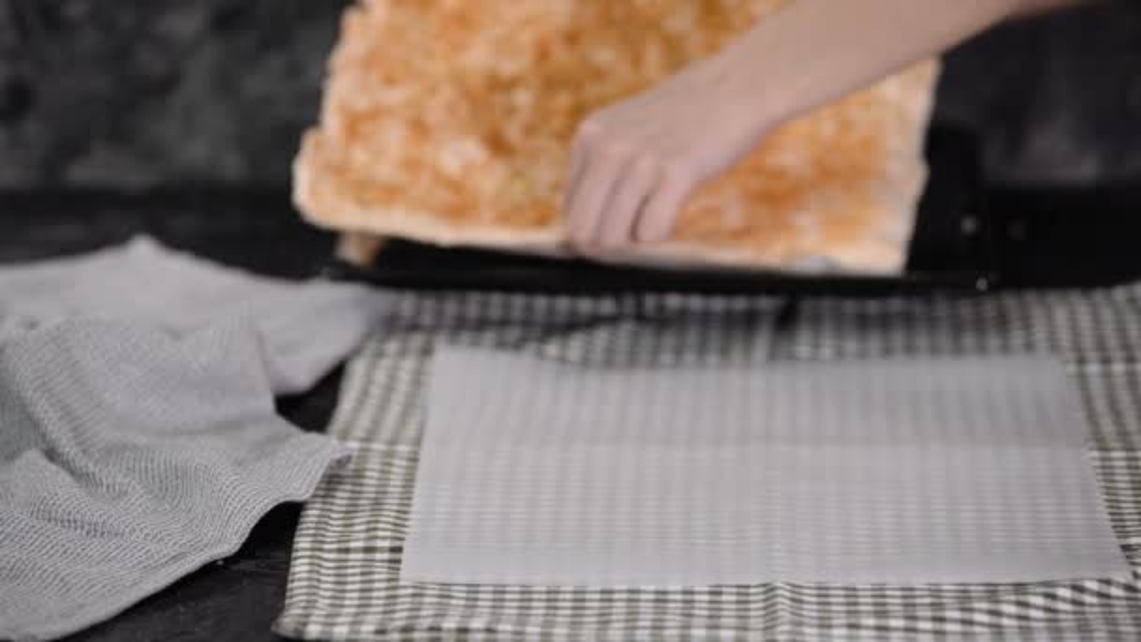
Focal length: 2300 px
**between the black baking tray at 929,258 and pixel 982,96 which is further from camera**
pixel 982,96

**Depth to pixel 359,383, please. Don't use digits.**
one hundred forty-one centimetres

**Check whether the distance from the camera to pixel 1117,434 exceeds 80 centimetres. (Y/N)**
Y

